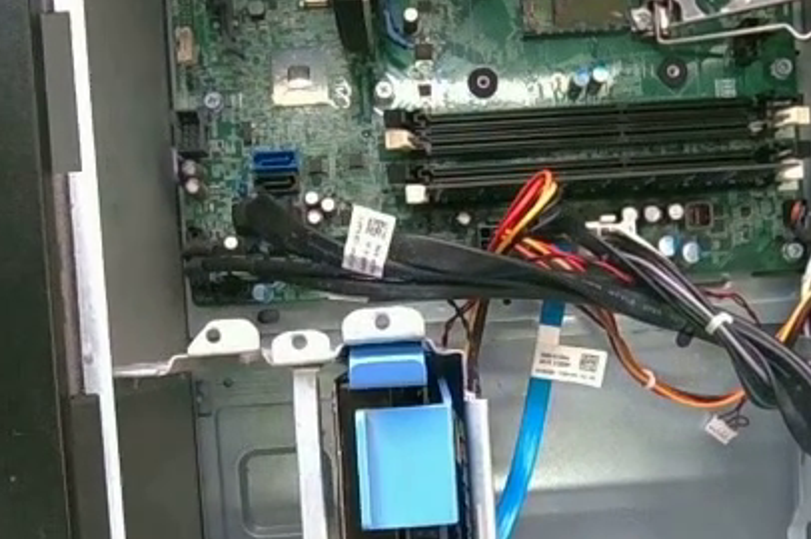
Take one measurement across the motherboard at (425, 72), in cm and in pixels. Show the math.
Physical size ~ 24.2 cm
Edge pixels: (172, 72), (796, 72)
Size in pixels = 796 - 172 = 624 px
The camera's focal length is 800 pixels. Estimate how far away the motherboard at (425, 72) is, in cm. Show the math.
Depth = focal length * physical size / size in pixels = 800 * 24.2 / 624 = 31.0 cm
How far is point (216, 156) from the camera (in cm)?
30.5
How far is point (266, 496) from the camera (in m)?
0.321
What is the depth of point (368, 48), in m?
0.286
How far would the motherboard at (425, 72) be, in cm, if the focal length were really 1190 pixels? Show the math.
Depth = focal length * physical size / size in pixels = 1190 * 24.2 / 624 = 46.2 cm
